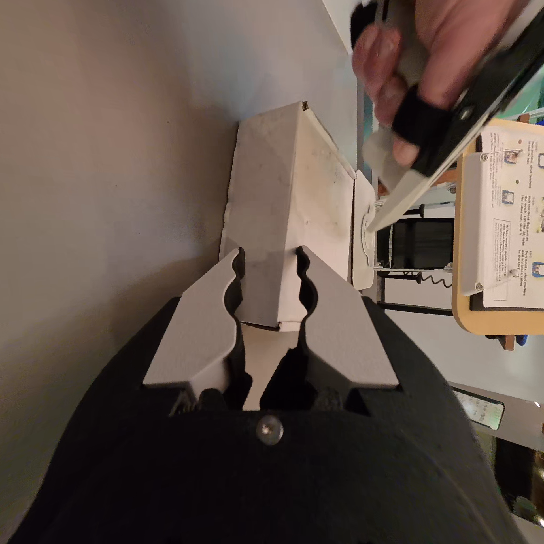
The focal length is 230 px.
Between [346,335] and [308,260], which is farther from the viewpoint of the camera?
[308,260]

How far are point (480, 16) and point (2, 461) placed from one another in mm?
284

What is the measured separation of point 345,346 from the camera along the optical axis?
7.3 centimetres

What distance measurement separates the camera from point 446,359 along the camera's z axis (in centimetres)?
381.7

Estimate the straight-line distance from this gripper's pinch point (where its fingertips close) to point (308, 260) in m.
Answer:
0.040

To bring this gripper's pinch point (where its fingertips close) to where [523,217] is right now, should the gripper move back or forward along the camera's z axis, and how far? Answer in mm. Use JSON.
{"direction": "forward", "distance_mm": 215}

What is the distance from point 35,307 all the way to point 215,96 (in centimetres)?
16.1

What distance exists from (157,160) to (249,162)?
62mm

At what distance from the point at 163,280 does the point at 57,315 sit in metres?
0.048

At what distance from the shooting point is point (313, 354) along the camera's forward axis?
2.75 inches

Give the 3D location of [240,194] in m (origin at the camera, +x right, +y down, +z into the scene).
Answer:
(-0.022, -0.056, 0.163)

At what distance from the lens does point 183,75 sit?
0.139 meters

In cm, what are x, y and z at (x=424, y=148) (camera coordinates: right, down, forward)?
(10.0, -8.0, 14.9)

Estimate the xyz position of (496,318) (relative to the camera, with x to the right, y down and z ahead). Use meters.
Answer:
(0.357, 0.075, 0.363)

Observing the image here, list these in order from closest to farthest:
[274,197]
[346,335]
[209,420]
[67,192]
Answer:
[209,420]
[346,335]
[67,192]
[274,197]

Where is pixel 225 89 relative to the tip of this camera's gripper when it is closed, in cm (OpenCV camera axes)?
(-3.4, -11.8, 1.4)

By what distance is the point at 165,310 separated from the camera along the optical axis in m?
0.085

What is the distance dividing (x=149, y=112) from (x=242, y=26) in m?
0.126

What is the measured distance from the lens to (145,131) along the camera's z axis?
0.122 meters

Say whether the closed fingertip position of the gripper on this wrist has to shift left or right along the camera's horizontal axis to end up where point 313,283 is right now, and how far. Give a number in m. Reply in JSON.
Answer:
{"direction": "right", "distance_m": 0.018}

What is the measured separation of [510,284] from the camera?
1.194ft

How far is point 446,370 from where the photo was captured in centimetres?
383.9

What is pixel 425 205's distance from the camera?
3.404m

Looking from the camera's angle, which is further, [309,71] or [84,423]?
[309,71]

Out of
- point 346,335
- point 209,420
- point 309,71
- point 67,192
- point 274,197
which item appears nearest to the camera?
point 209,420

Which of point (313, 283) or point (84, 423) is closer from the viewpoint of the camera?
point (84, 423)

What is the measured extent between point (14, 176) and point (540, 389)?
17.226ft
